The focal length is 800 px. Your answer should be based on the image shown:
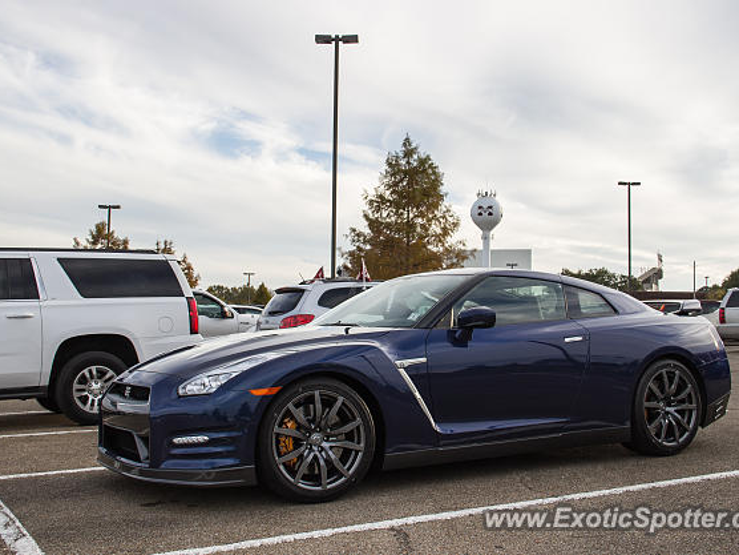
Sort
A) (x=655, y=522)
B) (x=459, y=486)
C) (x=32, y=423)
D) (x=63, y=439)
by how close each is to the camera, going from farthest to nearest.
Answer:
1. (x=32, y=423)
2. (x=63, y=439)
3. (x=459, y=486)
4. (x=655, y=522)

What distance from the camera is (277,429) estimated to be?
4455 mm

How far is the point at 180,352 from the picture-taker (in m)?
5.22

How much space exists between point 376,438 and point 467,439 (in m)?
0.60

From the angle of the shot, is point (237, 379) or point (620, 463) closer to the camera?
point (237, 379)

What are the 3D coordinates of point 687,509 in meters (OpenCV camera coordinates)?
(1.74, 1.26, 4.37)

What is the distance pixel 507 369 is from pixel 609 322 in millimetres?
1100

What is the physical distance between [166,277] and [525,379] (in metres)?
4.73

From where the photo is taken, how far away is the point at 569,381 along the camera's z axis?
540 centimetres

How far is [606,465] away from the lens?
18.3 ft

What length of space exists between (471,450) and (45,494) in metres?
2.58

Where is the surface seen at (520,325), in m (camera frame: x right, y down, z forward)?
(1.02, 0.32, 5.42)

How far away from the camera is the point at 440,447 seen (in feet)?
16.0

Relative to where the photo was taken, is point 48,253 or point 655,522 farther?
point 48,253

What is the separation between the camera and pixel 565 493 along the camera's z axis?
15.6 feet

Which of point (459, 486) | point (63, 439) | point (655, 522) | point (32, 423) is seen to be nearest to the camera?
point (655, 522)

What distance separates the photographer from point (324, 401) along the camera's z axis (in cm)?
460

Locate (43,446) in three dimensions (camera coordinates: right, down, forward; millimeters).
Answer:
(-2686, 1390, 6657)

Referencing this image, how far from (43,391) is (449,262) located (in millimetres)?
29426

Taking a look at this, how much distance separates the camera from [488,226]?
3940 cm

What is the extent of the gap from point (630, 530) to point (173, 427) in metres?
2.44

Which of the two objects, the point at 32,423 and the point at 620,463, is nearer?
the point at 620,463

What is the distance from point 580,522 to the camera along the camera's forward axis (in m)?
4.16
